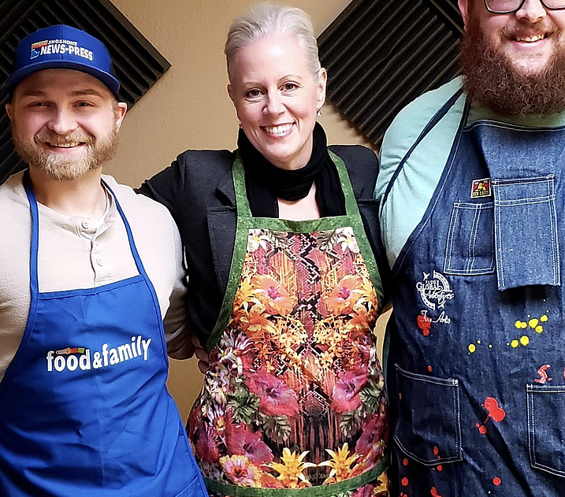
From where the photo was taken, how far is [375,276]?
172cm

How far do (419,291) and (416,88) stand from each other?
43.1 inches

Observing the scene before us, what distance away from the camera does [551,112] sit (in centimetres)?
159

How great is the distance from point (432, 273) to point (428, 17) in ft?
3.94

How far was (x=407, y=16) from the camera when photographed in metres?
2.52

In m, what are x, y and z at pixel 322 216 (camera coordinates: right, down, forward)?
(0.08, -0.06, 1.75)

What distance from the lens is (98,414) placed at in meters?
1.48

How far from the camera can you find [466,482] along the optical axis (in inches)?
60.0

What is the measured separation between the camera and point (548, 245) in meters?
1.48

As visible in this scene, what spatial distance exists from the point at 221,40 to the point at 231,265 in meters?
1.07

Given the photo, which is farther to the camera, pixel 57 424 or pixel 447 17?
pixel 447 17

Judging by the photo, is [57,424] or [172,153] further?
[172,153]

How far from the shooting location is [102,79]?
158 cm

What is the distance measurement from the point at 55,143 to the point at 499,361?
882 mm

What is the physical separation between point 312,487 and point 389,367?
11.7 inches

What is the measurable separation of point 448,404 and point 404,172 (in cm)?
48

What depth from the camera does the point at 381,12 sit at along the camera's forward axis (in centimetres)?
251

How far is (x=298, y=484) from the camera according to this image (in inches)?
64.8

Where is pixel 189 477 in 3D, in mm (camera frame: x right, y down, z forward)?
(-178, 438, 1606)

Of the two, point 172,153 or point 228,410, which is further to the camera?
point 172,153

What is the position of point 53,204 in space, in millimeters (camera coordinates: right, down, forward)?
(-415, -79, 1575)
